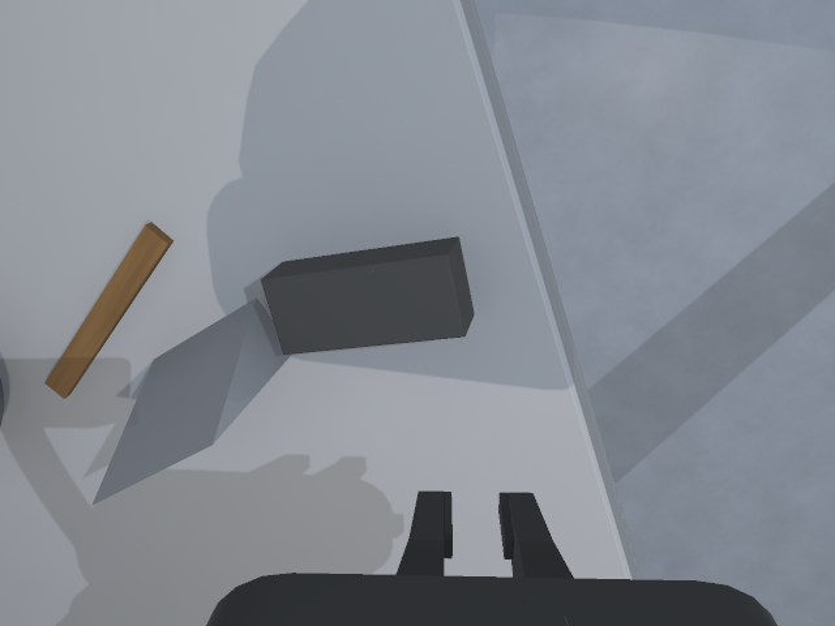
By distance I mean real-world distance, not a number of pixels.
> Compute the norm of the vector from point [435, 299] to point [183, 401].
4 in
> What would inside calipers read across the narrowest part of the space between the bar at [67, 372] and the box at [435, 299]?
2 in
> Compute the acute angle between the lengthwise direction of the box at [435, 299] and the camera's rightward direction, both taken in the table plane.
12°
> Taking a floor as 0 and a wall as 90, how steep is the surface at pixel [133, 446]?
69°
